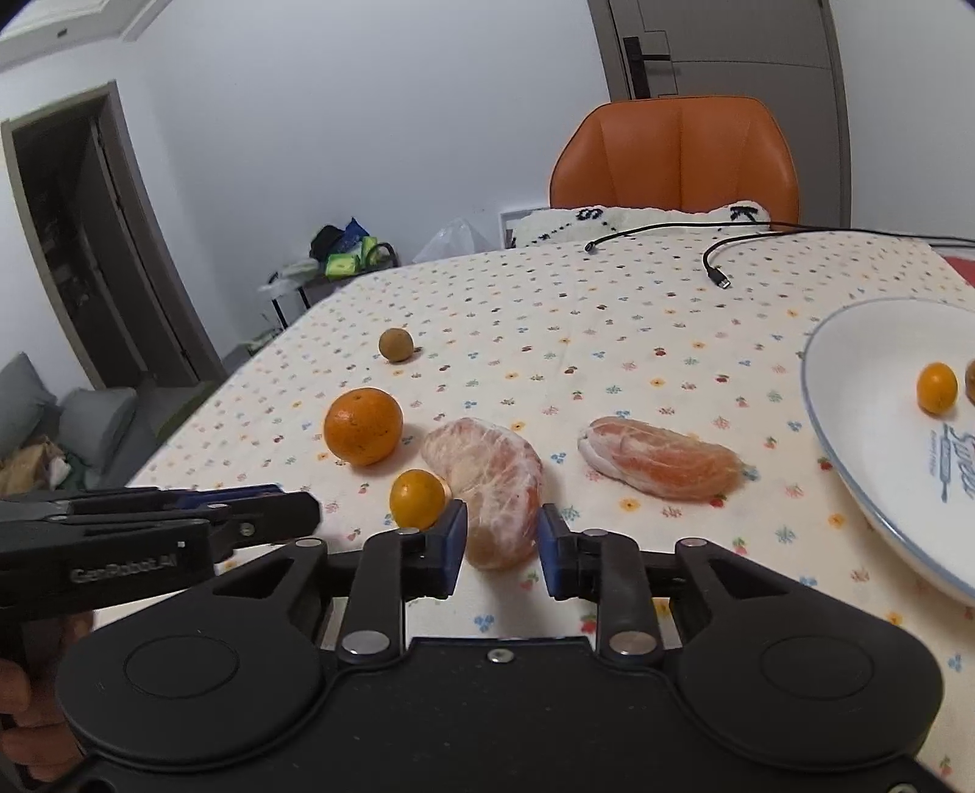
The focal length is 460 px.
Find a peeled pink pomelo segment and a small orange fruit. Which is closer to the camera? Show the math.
Peeled pink pomelo segment: pixel (492, 469), depth ≈ 19.0 cm
Small orange fruit: pixel (364, 422), depth ≈ 22.2 cm
Depths: 19.0 < 22.2
Closer: peeled pink pomelo segment
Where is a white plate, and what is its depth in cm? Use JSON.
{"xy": [875, 425], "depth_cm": 16.1}
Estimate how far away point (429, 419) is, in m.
0.263
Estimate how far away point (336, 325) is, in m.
0.440
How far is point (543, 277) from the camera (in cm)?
41.0
